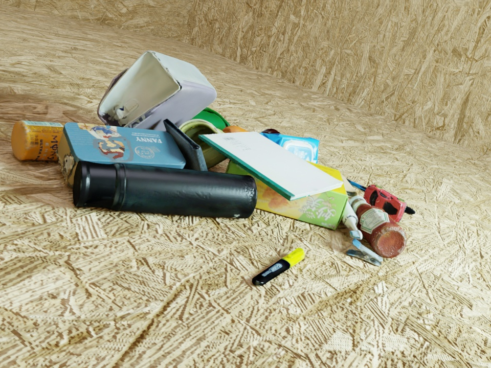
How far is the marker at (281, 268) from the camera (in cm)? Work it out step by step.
Opposite edges: (253, 284), (304, 251)
True size parallel to the image plane ≈ 7.7 cm
Size in the image = √((304 - 253)² + (284 - 251)²) = 61 px
Focal length ≈ 470 px
Distance from the camera = focal length · true size / size in the image = 470 · 7.7 / 61 = 59.3 cm
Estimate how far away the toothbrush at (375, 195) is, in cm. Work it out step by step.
Opposite edges: (347, 180), (414, 213)
True size parallel to the image plane ≈ 17.3 cm
Size in the image = √((414 - 347)² + (213 - 180)²) = 75 px
Distance from the camera = focal length · true size / size in the image = 470 · 17.3 / 75 = 108.4 cm
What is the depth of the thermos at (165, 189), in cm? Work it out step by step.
Opposite edges: (73, 185), (257, 199)
True size parallel to the image plane ≈ 26.3 cm
Size in the image = √((257 - 73)² + (199 - 185)²) = 185 px
Distance from the camera = focal length · true size / size in the image = 470 · 26.3 / 185 = 66.8 cm
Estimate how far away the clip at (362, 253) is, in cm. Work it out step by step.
Opposite edges: (348, 249), (380, 265)
True size parallel to the image plane ≈ 5.5 cm
Size in the image = √((380 - 348)² + (265 - 249)²) = 36 px
Distance from the camera = focal length · true size / size in the image = 470 · 5.5 / 36 = 71.8 cm
